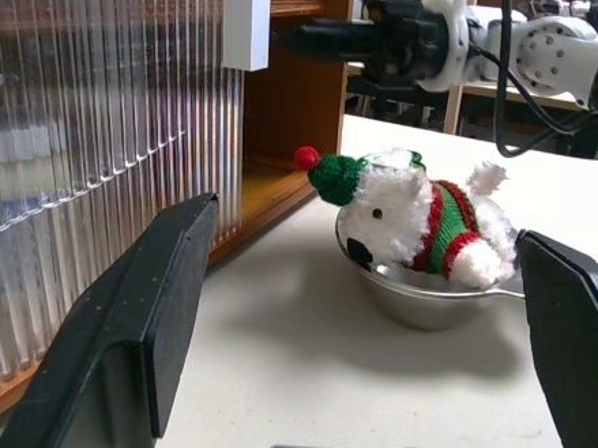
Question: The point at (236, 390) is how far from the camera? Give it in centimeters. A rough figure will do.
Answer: 28 cm.

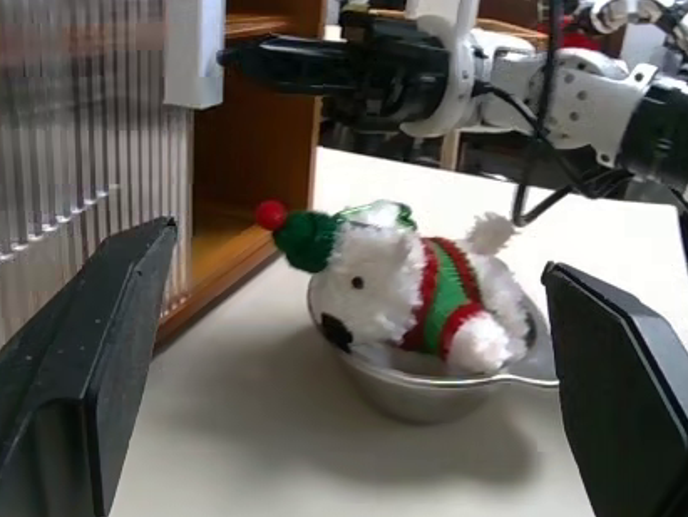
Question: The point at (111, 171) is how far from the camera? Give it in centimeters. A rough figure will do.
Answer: 27 cm.

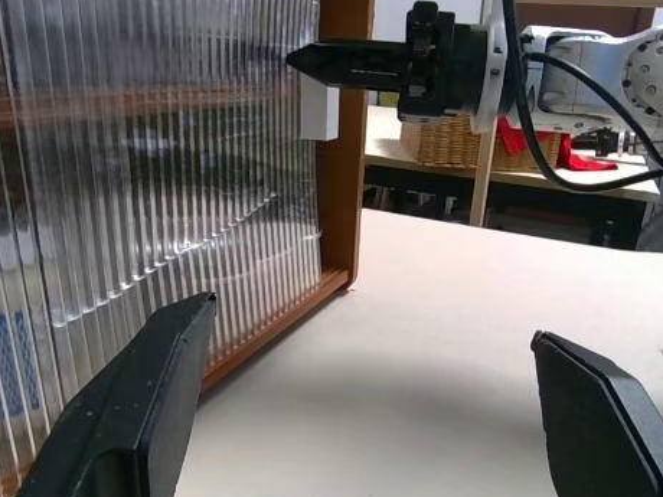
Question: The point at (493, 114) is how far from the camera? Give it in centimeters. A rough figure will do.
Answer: 33 cm.

